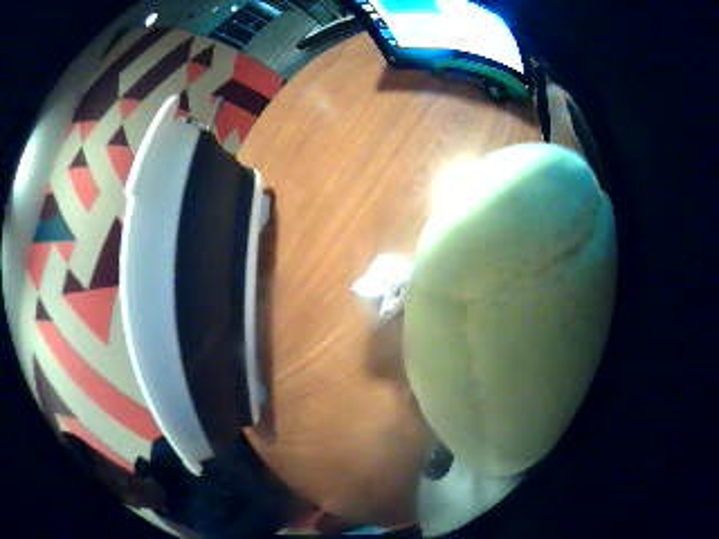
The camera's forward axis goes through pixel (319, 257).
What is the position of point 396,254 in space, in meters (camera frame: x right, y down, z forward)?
(0.045, -0.002, 0.097)

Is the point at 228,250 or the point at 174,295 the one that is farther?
the point at 228,250

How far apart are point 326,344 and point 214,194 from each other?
14.0 cm

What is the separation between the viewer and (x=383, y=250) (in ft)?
0.34

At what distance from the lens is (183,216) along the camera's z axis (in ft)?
0.29

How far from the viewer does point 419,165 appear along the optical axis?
3.48 inches

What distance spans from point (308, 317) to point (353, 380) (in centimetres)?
6.0

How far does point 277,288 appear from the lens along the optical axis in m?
0.17

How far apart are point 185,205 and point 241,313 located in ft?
0.32

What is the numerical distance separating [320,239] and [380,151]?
0.257 ft

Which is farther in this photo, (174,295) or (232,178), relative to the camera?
(232,178)

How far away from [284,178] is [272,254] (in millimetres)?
80

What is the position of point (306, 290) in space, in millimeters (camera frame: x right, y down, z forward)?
(-10, 27, 140)

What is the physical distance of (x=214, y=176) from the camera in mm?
108

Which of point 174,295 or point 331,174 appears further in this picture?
point 331,174

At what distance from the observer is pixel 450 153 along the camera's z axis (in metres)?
0.07

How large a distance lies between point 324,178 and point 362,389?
16.4cm

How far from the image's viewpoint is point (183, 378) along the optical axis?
0.08 metres

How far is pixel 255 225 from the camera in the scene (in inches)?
5.84

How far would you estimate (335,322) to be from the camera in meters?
0.12

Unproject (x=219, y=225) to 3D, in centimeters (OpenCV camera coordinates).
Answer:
(-7.4, -2.4, 11.7)
